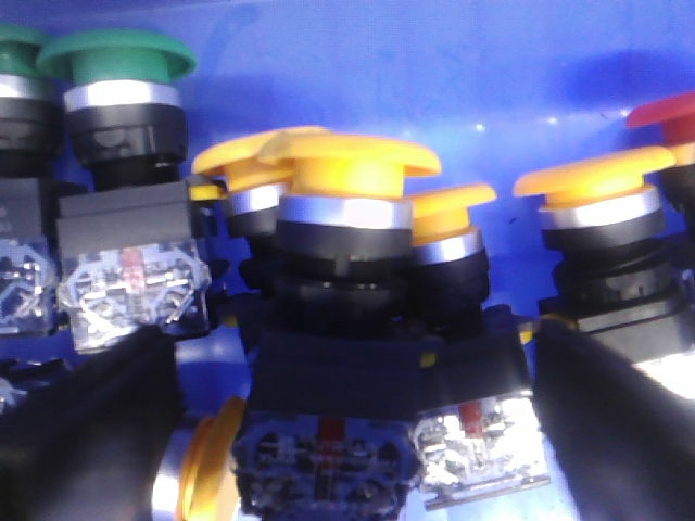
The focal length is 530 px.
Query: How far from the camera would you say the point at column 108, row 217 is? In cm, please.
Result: 13 cm, roughly.
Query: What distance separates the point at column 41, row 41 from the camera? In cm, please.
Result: It's roughly 13 cm from the lens.
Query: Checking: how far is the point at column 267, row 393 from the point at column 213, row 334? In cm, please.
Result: Roughly 6 cm.
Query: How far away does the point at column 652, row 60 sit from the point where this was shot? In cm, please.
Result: The point at column 652, row 60 sits about 15 cm away.
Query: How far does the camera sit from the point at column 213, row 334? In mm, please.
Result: About 154 mm from the camera.
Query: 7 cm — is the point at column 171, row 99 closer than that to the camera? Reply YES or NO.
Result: NO
